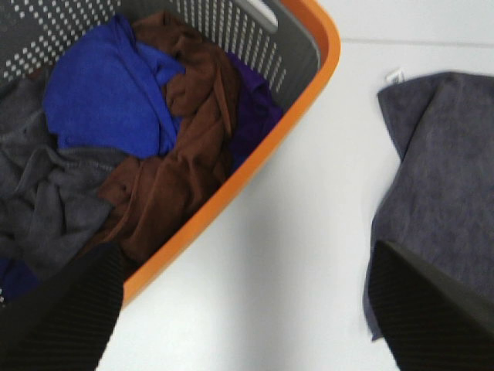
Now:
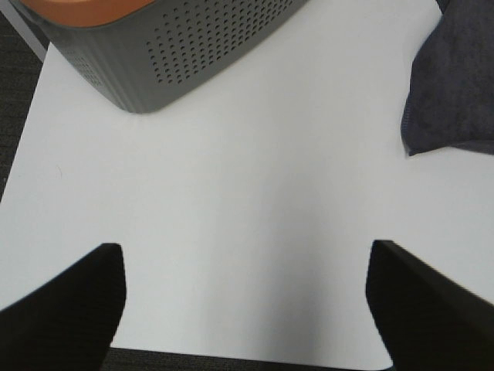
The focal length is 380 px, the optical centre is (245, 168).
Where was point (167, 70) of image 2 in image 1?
hidden
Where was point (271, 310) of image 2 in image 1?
out of view
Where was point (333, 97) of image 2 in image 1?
[295, 274]
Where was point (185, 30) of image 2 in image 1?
hidden
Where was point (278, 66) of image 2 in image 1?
[235, 242]
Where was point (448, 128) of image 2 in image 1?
hidden
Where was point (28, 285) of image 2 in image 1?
out of view
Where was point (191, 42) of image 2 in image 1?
hidden
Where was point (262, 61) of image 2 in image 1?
[219, 237]
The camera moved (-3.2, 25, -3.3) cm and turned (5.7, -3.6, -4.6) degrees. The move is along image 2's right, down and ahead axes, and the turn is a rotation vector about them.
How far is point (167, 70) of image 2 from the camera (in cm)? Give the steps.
Match in image 1: hidden, so can't triangulate
Estimated depth ≈ 37.8 cm
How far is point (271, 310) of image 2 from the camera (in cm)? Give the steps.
Match in image 1: out of view, so can't triangulate
Estimated depth ≈ 37.0 cm
